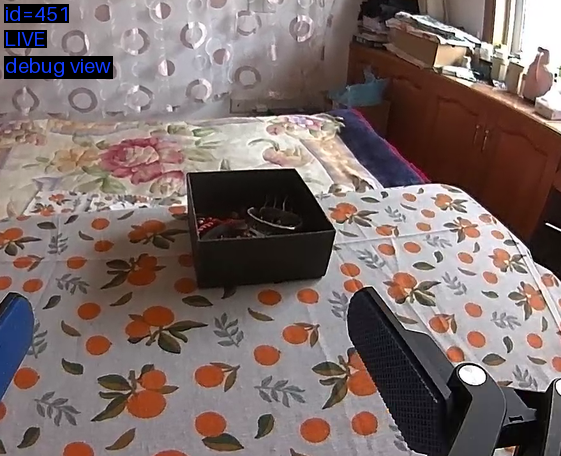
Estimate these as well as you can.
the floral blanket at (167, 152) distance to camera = 118.3 centimeters
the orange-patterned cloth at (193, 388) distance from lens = 27.0 centimeters
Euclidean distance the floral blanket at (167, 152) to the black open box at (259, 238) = 94.2 centimeters
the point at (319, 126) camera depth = 149.9 centimeters
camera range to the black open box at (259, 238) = 33.8 centimeters
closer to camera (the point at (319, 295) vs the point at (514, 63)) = the point at (319, 295)
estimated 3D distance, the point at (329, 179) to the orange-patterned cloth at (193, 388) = 93.7 centimeters
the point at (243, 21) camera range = 192.9 centimeters
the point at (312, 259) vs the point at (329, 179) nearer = the point at (312, 259)
